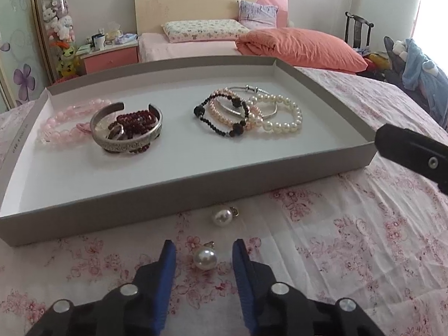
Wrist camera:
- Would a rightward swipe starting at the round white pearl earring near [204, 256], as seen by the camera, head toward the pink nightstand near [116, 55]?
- No.
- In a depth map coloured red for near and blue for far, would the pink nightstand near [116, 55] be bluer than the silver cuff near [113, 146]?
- Yes.
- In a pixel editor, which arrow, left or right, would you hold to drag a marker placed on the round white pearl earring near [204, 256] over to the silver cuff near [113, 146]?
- Left.
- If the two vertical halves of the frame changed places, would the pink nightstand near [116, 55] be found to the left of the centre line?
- No.
